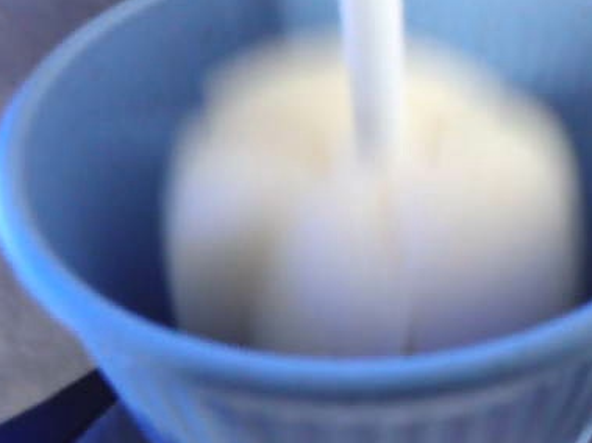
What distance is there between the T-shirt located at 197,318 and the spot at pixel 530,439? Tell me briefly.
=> I can't tell, because I don't see any T-shirt.
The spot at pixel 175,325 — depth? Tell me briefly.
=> 10.8 centimetres.
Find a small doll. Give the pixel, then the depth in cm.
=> I can't tell, because I don't see any small doll.
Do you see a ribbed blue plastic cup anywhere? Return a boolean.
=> true
